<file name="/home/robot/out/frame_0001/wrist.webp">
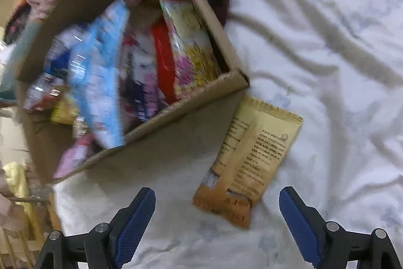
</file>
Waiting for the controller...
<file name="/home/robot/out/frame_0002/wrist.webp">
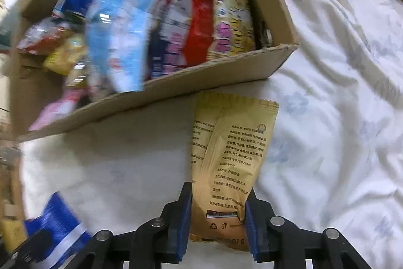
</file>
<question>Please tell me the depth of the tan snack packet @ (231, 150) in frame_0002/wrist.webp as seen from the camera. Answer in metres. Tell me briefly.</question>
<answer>The tan snack packet @ (231, 150) in frame_0002/wrist.webp is at a depth of 0.110 metres.</answer>
